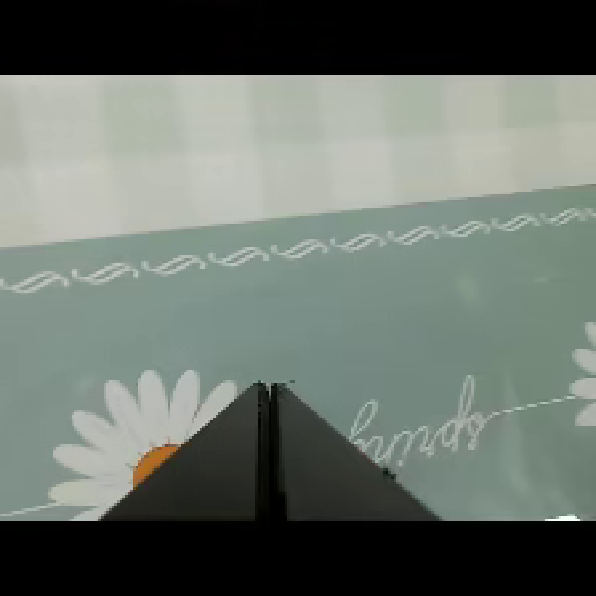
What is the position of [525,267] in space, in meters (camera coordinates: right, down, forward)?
(0.153, -0.025, 0.394)

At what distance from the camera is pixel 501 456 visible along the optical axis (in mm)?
390

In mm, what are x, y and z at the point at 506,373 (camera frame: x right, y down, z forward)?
(140, 40, 391)

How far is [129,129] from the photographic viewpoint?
0.326m

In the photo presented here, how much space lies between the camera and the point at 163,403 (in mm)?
333

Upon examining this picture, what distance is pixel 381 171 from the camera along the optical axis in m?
0.367

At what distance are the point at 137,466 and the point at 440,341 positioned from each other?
18.6cm

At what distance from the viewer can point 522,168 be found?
0.394 metres

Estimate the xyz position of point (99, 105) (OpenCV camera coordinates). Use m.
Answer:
(-0.090, -0.103, 0.322)

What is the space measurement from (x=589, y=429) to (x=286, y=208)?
0.793ft

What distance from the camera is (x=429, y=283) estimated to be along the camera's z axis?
0.376m

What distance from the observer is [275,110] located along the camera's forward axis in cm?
34.9

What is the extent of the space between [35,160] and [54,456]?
5.78 inches

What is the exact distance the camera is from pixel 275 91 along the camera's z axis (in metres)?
0.349

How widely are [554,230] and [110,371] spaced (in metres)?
0.281

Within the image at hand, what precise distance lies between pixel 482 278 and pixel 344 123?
12.4 centimetres

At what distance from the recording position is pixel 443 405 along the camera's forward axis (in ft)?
1.241

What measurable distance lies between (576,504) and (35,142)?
383mm
